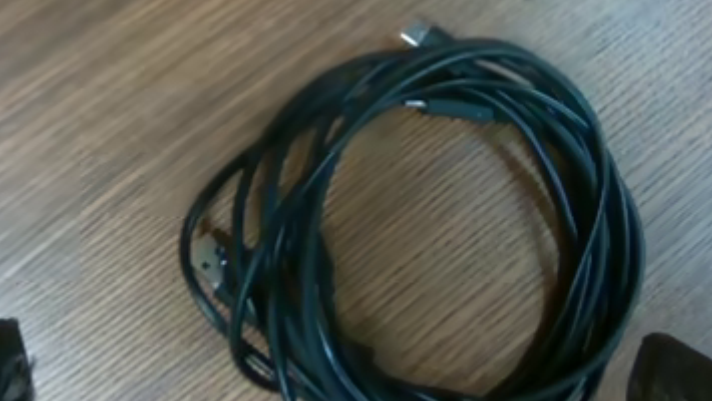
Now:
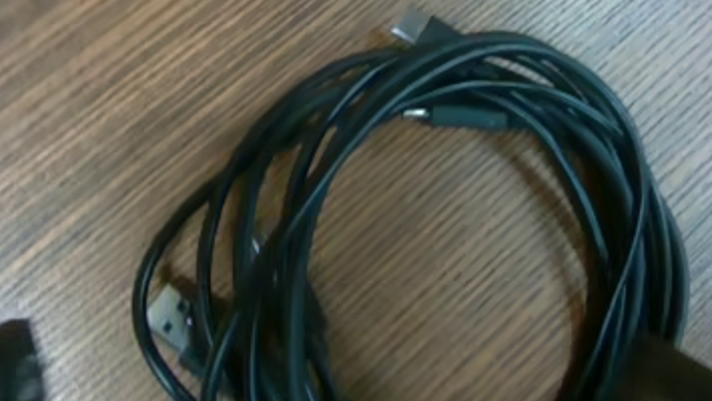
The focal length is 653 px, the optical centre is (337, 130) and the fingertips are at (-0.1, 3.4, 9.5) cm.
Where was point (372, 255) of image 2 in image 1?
[376, 220]
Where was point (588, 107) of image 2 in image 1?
[565, 107]
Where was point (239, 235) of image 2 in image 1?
[265, 198]
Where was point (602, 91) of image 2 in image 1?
[575, 96]
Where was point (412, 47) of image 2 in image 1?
[413, 49]
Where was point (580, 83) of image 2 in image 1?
[557, 87]
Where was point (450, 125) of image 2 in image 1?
[445, 115]
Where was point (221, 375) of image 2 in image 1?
[247, 308]
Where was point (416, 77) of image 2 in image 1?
[416, 72]
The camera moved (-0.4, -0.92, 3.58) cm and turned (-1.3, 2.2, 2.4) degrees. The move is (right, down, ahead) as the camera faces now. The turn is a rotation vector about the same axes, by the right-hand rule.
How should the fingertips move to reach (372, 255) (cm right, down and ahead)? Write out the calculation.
Match in image 1: (376, 220)
Lens distortion: small
With the camera's turn undone = (376, 220) rotated by (1.3, -2.2, -2.4) degrees = (354, 204)
Shift in y = 204 - 255 = -51 px
Pixels from centre = 204 - 130 = 74 px
Depth = (focal length * move down - pixels from centre * move ahead) / shift = (653 * (-0.92) - 74 * 3.58) / (-51) = (-600.76 - 264.92) / (-51) = -865.68 / (-51) = 17.0 cm
Right of the camera = (x - centre x) * depth / focal length = (372 - 337) * 17.0 / 653 = 0.9 cm
Down from the camera = (y - centre y) * depth / focal length = (255 - 130) * 17.0 / 653 = 3.3 cm
Offset = (right, down, depth) - fingertips = (0.9, 3.3, 17.0) - (-0.1, 3.4, 9.5) = (1.0, -0.1, 7.5) cm
Is that point where the fingertips would close? no
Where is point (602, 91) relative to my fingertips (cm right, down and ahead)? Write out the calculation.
Match in image 1: (575, 96)
Lens distortion: small
With the camera's turn undone = (575, 96) rotated by (1.3, -2.2, -2.4) degrees = (545, 72)
Shift in x = 545 - 602 = -57 px
Pixels from centre = 545 - 337 = 208 px
Depth = (focal length * move right - pixels from centre * move ahead) / shift = (653 * (-0.4) - 208 * 3.58) / (-57) = (-261.2 - 744.64) / (-57) = -1005.84 / (-57) = 17.6 cm
Right of the camera = (x - centre x) * depth / focal length = (602 - 337) * 17.6 / 653 = 7.1 cm
Down from the camera = (y - centre y) * depth / focal length = (91 - 130) * 17.6 / 653 = -1.1 cm
Offset = (right, down, depth) - fingertips = (7.1, -1.1, 17.6) - (-0.1, 3.4, 9.5) = (7.2, -4.5, 8.1) cm
Is that point where the fingertips would close? no
